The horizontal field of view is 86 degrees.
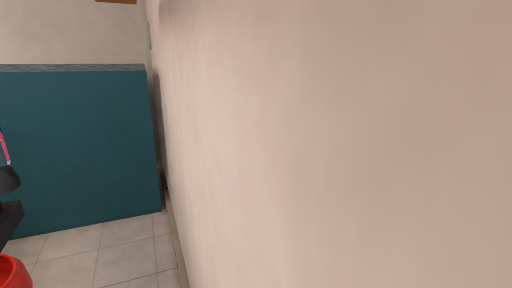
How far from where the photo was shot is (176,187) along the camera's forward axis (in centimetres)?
203.7

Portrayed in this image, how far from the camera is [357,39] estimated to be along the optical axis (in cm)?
21.6

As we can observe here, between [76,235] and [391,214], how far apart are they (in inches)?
118.72

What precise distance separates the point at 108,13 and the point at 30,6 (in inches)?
29.66

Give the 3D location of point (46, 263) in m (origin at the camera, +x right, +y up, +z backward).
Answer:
(-1.678, -0.957, -2.207)

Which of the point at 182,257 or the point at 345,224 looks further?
the point at 182,257

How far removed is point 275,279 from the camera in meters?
0.431

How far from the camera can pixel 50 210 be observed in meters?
2.496

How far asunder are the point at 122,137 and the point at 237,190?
229.4 centimetres

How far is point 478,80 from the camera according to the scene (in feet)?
0.466

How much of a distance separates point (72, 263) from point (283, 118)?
259.6 cm

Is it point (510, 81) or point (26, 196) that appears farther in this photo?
point (26, 196)

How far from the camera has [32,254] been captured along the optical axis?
7.532 ft

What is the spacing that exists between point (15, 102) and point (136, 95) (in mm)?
872

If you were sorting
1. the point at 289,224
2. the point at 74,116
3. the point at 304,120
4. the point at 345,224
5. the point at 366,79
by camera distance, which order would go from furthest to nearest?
the point at 74,116 > the point at 289,224 > the point at 304,120 > the point at 345,224 > the point at 366,79

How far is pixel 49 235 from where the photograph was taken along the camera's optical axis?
8.278 feet

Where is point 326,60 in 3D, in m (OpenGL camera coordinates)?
(0.065, 0.077, -0.255)

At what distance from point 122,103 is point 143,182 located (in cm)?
80.2

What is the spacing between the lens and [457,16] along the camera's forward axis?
0.148m

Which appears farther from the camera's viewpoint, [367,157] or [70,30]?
[70,30]

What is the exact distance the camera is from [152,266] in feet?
7.222

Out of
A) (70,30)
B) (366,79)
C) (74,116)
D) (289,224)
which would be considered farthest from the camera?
(70,30)

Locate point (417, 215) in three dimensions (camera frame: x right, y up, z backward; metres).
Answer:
(0.108, -0.048, -0.184)
